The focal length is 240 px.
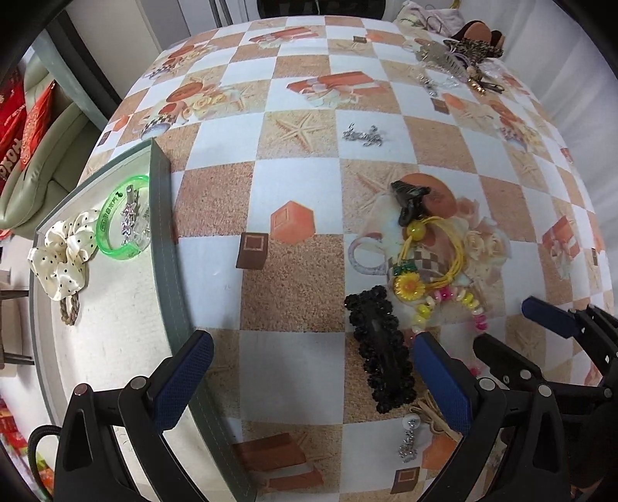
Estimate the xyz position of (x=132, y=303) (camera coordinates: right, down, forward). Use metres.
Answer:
(-0.138, 0.030, 0.143)

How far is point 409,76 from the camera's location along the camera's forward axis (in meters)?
0.207

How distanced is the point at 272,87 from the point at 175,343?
252 mm

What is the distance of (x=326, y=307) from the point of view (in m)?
0.147

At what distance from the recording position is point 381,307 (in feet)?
0.468

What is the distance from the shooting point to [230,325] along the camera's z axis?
145 mm

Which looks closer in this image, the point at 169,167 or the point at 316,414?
the point at 316,414

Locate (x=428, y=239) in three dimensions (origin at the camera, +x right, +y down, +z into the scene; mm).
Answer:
(84, -17, 156)

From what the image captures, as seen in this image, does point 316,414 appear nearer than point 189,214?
Yes

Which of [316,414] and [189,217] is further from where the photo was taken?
[189,217]

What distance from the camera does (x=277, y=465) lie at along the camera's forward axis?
0.393ft

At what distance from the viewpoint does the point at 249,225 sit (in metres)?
0.162

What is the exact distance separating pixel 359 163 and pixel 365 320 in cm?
11.8

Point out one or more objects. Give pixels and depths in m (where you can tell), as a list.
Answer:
- silver chain [363,135]
- green bangle [123,216]
- grey-rimmed tray [166,239]: 0.145 m
- cream dotted scrunchie [64,250]
- sunflower charm [409,287]: 0.143 m
- black beaded hair clip [382,347]: 0.133 m

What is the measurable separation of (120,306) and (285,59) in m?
0.323

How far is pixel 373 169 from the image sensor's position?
0.171 meters

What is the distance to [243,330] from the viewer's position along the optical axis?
0.144 metres

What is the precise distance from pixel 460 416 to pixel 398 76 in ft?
1.046
